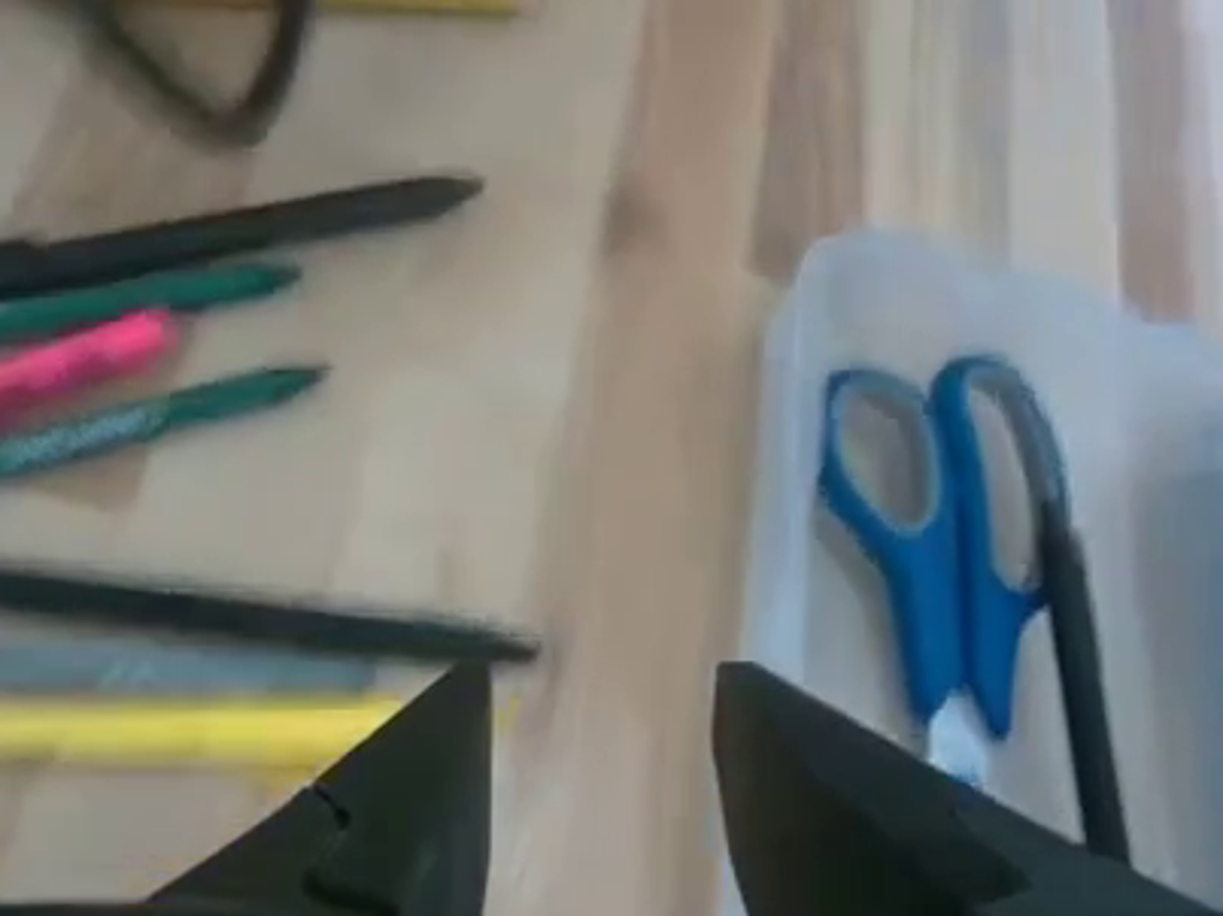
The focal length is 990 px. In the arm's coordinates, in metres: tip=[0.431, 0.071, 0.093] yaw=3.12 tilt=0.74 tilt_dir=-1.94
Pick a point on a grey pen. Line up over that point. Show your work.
Grey pen: pixel (68, 665)
Spot straight below the gripper: (417, 781)
Offset right in the picture: about -0.070 m
Offset up in the picture: about 0.019 m
Picture right, in the arm's axes = (cos(yaw), sin(yaw)) = (cos(3.12), sin(3.12)) = (-1.000, 0.022)
Picture up, in the arm's axes = (-sin(yaw), cos(yaw)) = (-0.022, -1.000)
Move = offset right * picture right + offset up * picture up = -0.070 * (-1.000, 0.022) + 0.019 * (-0.022, -1.000) = (0.070, -0.021) m
Target = tip + move = (0.431, 0.071) + (0.070, -0.021) = (0.501, 0.050) m
Distance to move = sqrt(0.070^2 + (-0.021)^2) = 0.073 m
Already lined up (within 0.02 m)? 0.073 >= 0.02, so no
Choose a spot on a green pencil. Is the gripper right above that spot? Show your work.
Green pencil: pixel (13, 319)
Spot straight below the gripper: (417, 781)
Offset right in the picture: about -0.091 m
Offset up in the picture: about 0.091 m
Picture right, in the arm's axes = (cos(yaw), sin(yaw)) = (cos(3.12), sin(3.12)) = (-1.000, 0.022)
Picture up, in the arm's axes = (-sin(yaw), cos(yaw)) = (-0.022, -1.000)
Move = offset right * picture right + offset up * picture up = -0.091 * (-1.000, 0.022) + 0.091 * (-0.022, -1.000) = (0.089, -0.093) m
Target = tip + move = (0.431, 0.071) + (0.089, -0.093) = (0.520, -0.022) m
Distance to move = sqrt(0.089^2 + (-0.093)^2) = 0.129 m
Lined up (within 0.02 m)? 0.129 >= 0.02, so no
